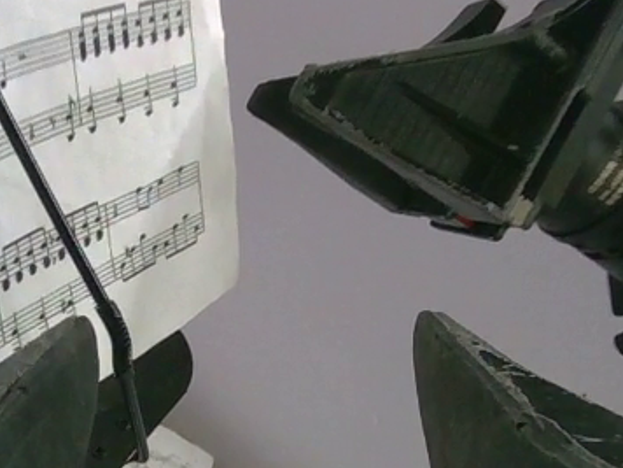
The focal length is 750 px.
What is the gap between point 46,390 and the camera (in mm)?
110

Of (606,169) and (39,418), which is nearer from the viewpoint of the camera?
(39,418)

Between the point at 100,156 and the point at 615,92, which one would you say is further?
the point at 615,92

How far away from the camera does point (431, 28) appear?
58.0 centimetres

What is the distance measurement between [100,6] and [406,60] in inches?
3.94

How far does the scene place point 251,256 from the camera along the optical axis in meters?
0.732

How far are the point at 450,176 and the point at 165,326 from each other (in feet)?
0.356

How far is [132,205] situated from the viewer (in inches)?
9.00

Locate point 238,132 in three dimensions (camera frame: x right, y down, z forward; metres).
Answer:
(-0.068, -0.093, 0.687)

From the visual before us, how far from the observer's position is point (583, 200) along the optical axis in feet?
0.948

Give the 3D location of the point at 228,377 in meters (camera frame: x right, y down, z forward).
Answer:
(-0.091, 0.154, 0.803)

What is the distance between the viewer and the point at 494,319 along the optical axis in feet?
2.096

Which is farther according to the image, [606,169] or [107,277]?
[606,169]

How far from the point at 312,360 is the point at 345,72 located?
0.528 meters

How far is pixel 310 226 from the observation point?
2.259 feet

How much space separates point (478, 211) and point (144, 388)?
0.127 meters

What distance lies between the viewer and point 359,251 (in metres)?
0.673
